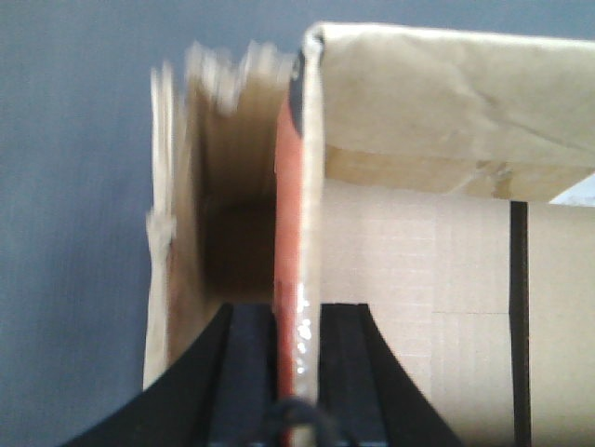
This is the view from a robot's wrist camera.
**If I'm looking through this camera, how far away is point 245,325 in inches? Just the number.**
3.8

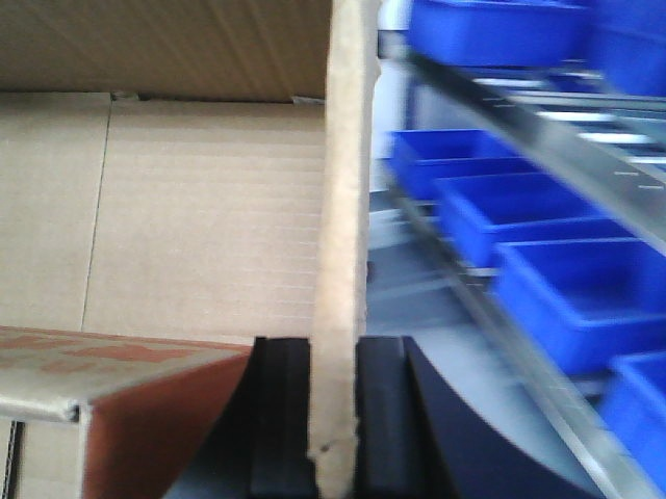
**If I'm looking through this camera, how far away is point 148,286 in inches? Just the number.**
12.1

